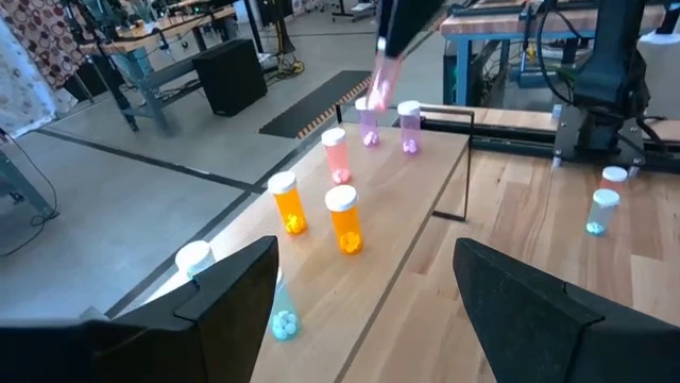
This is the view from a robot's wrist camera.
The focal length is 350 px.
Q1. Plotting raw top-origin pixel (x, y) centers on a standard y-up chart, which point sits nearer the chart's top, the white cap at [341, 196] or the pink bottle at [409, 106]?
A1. the white cap

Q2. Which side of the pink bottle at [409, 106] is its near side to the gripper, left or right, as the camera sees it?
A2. left

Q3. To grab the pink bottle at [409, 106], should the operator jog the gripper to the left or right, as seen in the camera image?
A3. right

